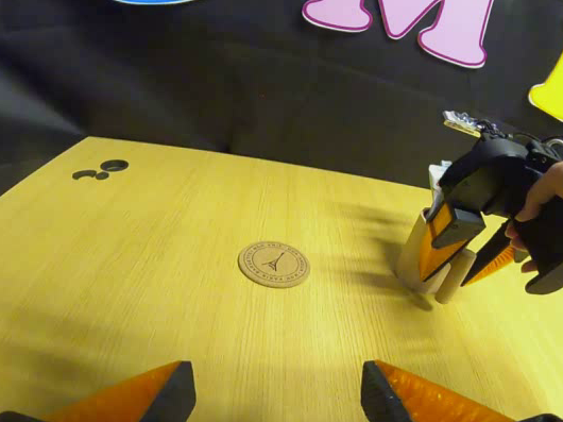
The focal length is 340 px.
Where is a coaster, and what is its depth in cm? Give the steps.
Position in the image: (274, 264)
Opposite edges: (237, 260), (310, 269)
Size in pixels = sqrt((310 - 237)^2 + (269 - 260)^2) = 74 px
Actual size ≈ 9.3 cm
Distance = focal length * actual size / size in pixels = 340 * 9.3 / 74 = 42.7 cm
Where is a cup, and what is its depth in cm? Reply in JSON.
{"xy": [408, 258], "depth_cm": 42.3}
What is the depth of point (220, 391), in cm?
25.6
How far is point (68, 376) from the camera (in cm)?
22.8
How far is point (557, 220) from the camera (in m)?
0.200
